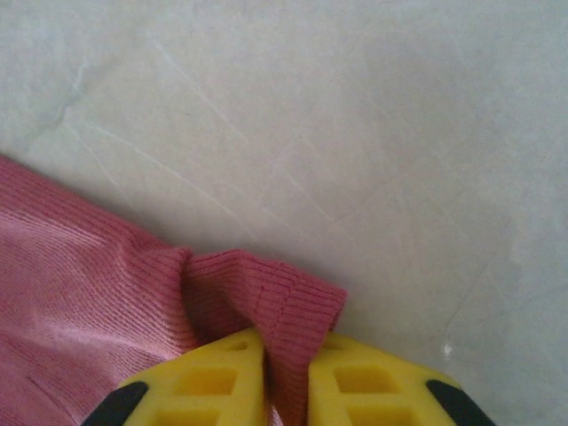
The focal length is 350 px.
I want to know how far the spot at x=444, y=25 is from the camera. 6.4 cm.
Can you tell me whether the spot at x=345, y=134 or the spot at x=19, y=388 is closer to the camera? The spot at x=345, y=134.
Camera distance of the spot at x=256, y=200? 8.7 cm.
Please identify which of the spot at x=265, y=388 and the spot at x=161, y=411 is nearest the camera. The spot at x=161, y=411.
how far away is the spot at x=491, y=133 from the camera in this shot 6.7 cm.
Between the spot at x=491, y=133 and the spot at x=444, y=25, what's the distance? 2.2 cm.
